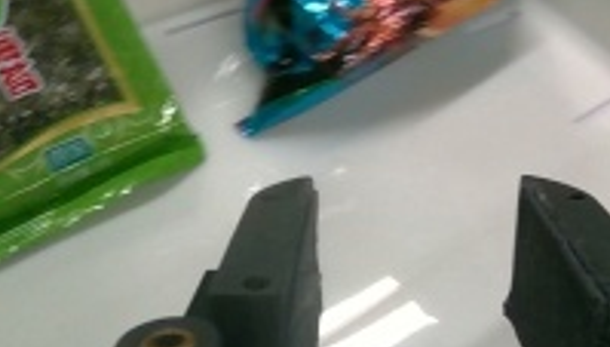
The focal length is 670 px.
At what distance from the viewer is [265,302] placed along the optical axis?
0.075 metres

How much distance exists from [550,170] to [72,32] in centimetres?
17.2

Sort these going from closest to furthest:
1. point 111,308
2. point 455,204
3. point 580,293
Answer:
point 580,293 → point 111,308 → point 455,204

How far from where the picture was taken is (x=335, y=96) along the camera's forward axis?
25.2 centimetres

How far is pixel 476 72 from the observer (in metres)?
0.273

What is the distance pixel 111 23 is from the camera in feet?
0.681

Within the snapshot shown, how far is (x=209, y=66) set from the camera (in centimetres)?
25.3

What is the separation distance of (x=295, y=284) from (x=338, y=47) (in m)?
0.149

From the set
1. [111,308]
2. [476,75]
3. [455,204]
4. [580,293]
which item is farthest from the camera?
[476,75]

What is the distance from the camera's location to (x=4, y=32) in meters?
0.197

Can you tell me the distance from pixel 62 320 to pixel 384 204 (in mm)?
106

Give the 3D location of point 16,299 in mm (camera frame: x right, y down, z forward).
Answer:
(-78, 35, 187)

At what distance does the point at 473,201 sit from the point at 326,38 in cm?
7.6

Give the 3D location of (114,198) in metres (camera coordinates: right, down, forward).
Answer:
(-0.056, 0.007, 0.203)

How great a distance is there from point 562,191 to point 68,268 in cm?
14.6

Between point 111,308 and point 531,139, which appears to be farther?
point 531,139

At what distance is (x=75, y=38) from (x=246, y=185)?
0.224ft

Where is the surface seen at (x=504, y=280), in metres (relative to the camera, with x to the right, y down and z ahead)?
(0.065, 0.035, 0.212)

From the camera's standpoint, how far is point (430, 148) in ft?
0.798

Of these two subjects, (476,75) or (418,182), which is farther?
(476,75)

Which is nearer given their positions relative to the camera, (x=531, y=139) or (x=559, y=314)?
(x=559, y=314)

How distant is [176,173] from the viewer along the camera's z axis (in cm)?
22.0

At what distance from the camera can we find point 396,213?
8.80 inches
